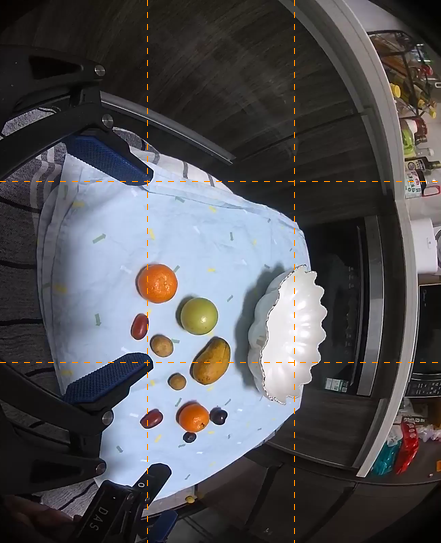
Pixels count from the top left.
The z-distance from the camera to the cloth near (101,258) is twenty-one centimetres.
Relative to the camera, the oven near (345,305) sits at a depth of fifty-six centimetres.
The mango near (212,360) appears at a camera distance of twenty-seven centimetres.
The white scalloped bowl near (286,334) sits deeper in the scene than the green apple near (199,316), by twenty centimetres.
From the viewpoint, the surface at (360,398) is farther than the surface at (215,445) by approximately fifteen centimetres.
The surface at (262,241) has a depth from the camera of forty centimetres.
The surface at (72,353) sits seventeen centimetres from the camera.
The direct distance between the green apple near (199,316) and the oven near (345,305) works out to fifty-four centimetres.
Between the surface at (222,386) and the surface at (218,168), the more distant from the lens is the surface at (218,168).
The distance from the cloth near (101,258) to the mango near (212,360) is nineteen centimetres.
